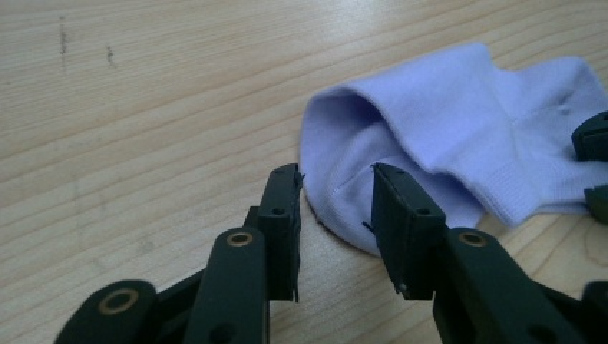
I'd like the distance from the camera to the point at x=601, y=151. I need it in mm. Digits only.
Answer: 118
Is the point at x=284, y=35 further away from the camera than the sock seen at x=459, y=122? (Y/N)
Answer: Y
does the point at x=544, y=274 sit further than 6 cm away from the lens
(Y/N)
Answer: Y
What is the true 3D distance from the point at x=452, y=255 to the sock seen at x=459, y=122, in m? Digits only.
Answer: 0.075
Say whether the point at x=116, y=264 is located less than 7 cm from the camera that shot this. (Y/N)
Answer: N
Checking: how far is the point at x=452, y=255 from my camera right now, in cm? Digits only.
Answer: 6.4
